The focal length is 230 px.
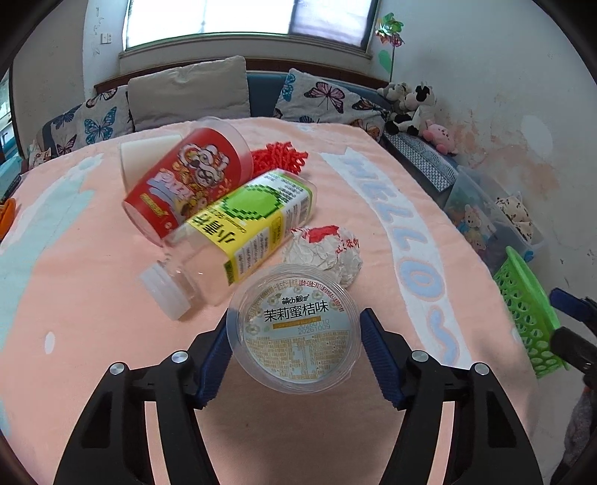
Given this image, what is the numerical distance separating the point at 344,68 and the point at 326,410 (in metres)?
2.13

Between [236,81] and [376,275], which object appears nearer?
[376,275]

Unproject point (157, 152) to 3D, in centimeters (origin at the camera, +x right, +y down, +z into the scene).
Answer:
(-16.5, -11.9, 21.5)

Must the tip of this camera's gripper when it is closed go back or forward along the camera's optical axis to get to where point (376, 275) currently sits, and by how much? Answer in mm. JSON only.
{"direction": "forward", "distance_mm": 74}

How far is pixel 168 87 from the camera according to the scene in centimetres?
70.8

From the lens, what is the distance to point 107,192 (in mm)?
228

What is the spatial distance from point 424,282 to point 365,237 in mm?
80

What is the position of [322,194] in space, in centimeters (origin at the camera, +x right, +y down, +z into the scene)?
(3.0, -7.2, 27.4)

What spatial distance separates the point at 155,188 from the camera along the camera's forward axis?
15.1cm

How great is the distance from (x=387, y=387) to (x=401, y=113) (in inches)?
56.79

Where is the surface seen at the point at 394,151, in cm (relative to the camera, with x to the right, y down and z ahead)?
(53.9, -57.0, 111.3)

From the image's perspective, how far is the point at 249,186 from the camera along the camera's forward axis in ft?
0.62

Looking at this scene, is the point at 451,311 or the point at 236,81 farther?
the point at 236,81

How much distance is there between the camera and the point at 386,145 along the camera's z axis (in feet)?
3.81

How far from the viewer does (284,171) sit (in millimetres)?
211

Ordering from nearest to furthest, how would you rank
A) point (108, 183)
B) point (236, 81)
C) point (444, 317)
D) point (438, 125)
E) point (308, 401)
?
point (308, 401)
point (444, 317)
point (108, 183)
point (236, 81)
point (438, 125)

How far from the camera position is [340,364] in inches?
4.13

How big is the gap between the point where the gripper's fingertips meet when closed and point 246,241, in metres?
0.06

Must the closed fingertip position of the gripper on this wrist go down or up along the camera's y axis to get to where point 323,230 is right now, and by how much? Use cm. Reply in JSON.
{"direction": "up", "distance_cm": 5.1}

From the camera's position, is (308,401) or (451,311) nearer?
(308,401)

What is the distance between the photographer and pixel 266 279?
0.12 m

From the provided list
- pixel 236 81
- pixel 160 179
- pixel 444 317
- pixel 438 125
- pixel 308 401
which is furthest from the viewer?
pixel 438 125

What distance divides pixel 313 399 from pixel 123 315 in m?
0.15

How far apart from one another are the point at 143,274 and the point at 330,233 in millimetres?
131

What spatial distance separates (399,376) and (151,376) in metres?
0.09

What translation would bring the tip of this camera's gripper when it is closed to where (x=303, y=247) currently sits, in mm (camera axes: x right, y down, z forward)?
(5, -39, 30)

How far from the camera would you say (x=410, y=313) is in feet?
0.60
